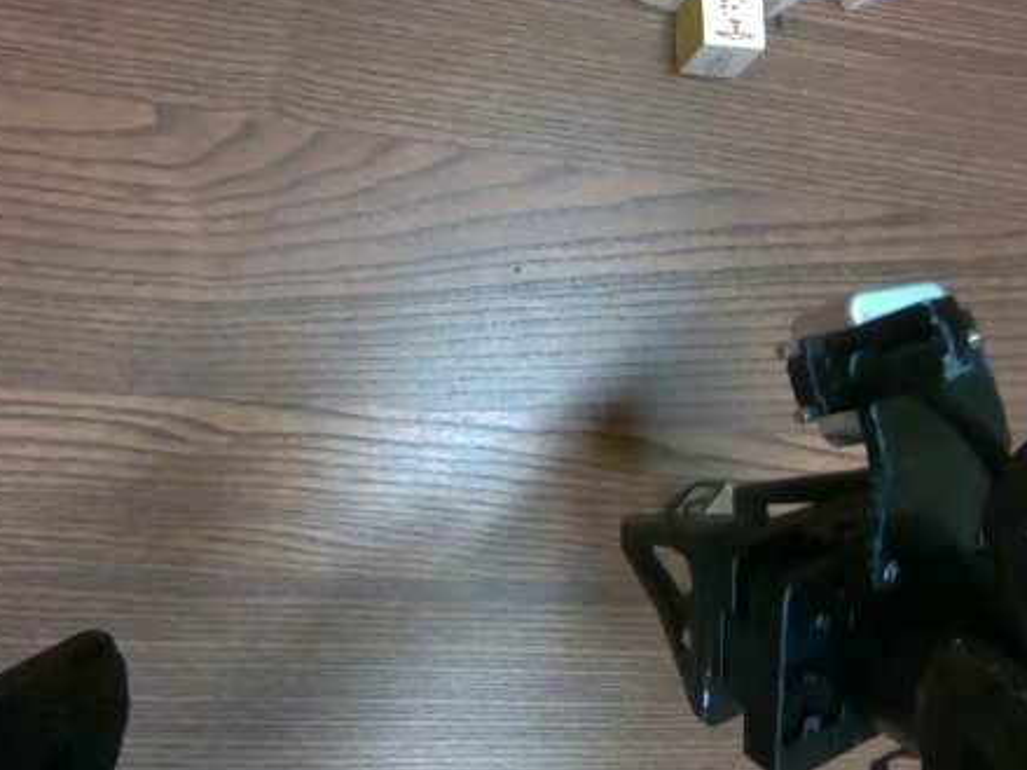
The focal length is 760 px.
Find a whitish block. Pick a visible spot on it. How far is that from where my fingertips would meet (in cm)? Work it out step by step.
Where the fingertips would meet: pixel (502, 675), depth ≈ 9.5 cm
Whitish block: pixel (719, 19), depth ≈ 34.2 cm
Forward = object depth - fingertip depth = 34.2 - 9.5 = 24.7 cm
Right of the fingertips ≈ 9.6 cm
Down from the fingertips ≈ -20.9 cm
Straight-line distance = √(forward² + right² + down²) = √(24.7² + 9.6² + (-20.9)²) = 33.7 cm
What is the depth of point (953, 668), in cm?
8.3
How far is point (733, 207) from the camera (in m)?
0.37
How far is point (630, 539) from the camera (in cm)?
28.7
